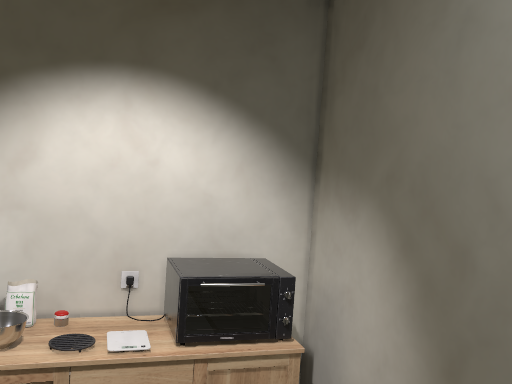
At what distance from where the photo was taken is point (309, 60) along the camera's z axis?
260.2 cm

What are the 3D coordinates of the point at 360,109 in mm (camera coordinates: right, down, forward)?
(482, -381, 2237)

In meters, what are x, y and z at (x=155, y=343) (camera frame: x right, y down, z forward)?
(-0.427, 0.644, 2.060)

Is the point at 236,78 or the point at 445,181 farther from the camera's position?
the point at 236,78

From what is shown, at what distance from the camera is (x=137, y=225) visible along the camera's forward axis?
2.386 m

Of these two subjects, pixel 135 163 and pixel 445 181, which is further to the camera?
pixel 135 163

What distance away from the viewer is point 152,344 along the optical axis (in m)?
2.047

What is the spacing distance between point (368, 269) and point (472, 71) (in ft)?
3.039

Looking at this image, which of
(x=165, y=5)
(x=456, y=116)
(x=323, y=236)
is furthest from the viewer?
(x=323, y=236)

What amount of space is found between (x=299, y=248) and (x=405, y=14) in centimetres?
130.3

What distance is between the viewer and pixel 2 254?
7.251 ft

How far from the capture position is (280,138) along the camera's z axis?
8.476ft

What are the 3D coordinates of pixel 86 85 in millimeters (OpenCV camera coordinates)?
(-793, -499, 2268)

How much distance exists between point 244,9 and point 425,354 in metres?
1.811

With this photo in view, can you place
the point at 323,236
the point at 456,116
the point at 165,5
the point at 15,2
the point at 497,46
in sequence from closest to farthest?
the point at 497,46
the point at 456,116
the point at 15,2
the point at 165,5
the point at 323,236

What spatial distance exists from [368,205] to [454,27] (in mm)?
801

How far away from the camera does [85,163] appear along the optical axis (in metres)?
2.292

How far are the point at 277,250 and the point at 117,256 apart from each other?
83.4 cm

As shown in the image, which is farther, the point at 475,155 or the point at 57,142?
the point at 57,142

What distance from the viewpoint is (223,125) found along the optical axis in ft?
8.147

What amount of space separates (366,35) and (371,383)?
60.33 inches

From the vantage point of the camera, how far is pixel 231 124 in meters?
2.496

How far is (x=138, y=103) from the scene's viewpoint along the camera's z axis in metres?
2.346
